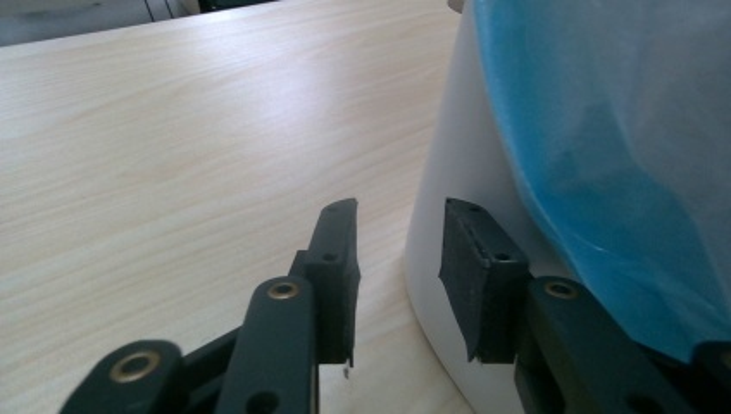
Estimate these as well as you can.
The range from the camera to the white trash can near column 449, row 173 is 11.7 cm.
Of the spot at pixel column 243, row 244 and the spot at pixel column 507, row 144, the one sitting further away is the spot at pixel column 243, row 244.
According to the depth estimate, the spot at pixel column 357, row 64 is 32.1 cm from the camera.
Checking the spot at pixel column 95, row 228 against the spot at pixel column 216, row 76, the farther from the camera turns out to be the spot at pixel column 216, row 76.
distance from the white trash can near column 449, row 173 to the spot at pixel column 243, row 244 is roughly 12.7 cm
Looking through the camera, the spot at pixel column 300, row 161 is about 24.3 cm away.
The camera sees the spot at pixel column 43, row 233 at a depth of 19.3 cm.
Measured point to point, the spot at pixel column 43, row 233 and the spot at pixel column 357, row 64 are 24.6 cm apart.
